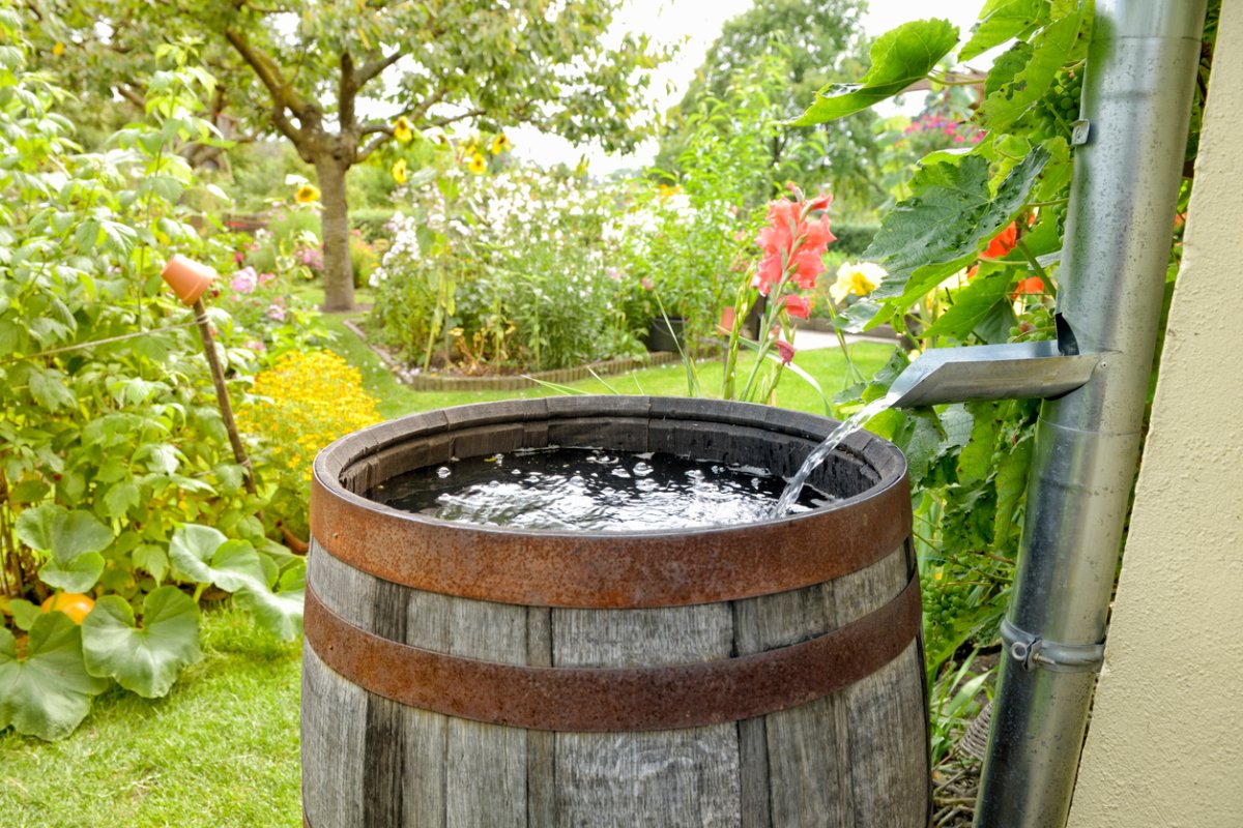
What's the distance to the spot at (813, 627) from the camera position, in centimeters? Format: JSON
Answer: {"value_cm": 129.7}
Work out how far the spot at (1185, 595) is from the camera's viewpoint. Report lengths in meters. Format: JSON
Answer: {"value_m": 1.284}
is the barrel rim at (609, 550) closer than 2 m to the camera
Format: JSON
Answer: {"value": true}
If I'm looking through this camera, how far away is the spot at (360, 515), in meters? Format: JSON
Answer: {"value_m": 1.319}
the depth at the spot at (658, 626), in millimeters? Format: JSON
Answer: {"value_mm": 1268}
